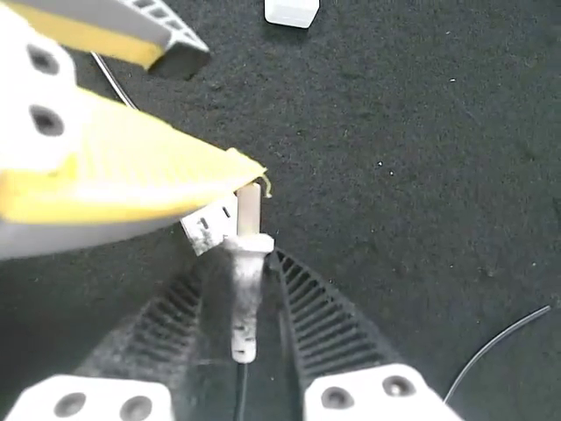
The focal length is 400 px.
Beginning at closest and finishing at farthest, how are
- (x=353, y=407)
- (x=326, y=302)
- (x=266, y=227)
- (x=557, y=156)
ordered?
1. (x=353, y=407)
2. (x=326, y=302)
3. (x=266, y=227)
4. (x=557, y=156)

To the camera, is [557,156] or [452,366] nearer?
[452,366]

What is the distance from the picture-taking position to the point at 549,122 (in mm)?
279

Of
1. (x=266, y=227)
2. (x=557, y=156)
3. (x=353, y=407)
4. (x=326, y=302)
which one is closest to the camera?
(x=353, y=407)

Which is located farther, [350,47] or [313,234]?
[350,47]

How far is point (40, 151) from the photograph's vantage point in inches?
2.09

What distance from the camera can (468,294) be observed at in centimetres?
23.4

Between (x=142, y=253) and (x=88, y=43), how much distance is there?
4.77 inches

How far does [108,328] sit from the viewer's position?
0.614 feet

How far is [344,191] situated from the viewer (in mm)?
231

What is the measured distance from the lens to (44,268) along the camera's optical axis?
186 mm

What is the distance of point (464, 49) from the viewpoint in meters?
0.28

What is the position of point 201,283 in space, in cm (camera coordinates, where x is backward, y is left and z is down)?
(-11.0, 2.1, 2.2)

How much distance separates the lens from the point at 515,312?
0.24 metres

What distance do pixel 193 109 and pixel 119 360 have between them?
162 millimetres

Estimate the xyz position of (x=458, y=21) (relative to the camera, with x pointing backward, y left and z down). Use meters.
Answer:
(-0.281, -0.129, -0.129)

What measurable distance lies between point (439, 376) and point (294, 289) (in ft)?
0.50

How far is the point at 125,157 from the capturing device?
0.228 feet

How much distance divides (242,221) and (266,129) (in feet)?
0.37

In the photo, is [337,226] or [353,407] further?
[337,226]

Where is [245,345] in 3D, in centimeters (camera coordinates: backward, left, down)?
(-12.9, 1.0, 4.5)

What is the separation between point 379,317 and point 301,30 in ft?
0.58

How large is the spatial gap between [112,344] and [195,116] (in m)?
0.15
